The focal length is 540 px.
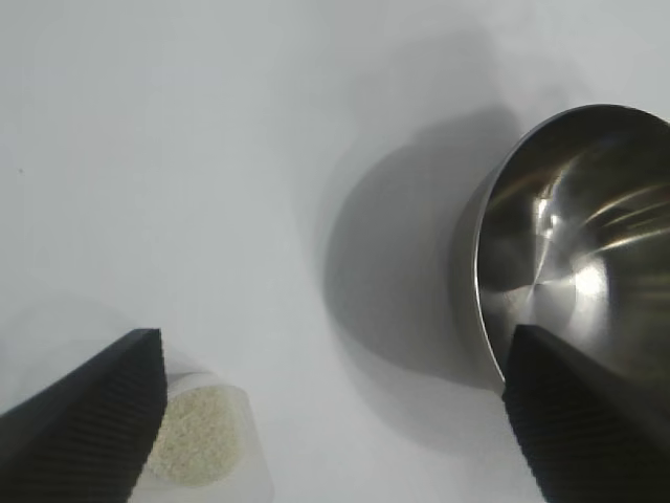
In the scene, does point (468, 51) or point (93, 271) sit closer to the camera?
point (93, 271)

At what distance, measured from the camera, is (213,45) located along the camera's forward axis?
347 millimetres

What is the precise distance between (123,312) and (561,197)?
0.959ft

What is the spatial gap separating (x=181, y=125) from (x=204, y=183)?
0.04m

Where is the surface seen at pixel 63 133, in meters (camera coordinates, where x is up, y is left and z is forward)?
(0.060, 0.161, 0.319)

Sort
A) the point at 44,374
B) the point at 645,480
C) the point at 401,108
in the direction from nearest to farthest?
the point at 645,480
the point at 44,374
the point at 401,108

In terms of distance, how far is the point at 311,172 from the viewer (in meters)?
0.35

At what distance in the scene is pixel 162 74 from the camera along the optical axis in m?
0.34

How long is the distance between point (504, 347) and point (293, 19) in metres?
0.26

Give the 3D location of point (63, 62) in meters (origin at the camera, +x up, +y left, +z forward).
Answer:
(0.102, 0.162, 0.322)

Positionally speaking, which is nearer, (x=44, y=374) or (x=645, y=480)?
(x=645, y=480)

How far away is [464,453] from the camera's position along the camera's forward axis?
37.6 cm

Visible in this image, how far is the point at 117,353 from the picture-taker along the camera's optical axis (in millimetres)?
105

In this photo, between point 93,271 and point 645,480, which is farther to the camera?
point 93,271

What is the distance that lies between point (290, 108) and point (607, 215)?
0.23m

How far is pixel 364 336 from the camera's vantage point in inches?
13.65

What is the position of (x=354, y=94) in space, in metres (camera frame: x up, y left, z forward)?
(0.096, -0.009, 0.366)

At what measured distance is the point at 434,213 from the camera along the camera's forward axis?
37.5 cm

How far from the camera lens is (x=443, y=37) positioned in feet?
1.27

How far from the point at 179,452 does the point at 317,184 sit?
17.5cm

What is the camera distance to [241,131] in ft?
1.14

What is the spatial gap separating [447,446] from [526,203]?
174 millimetres

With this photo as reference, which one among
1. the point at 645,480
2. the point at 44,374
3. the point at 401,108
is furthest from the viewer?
the point at 401,108
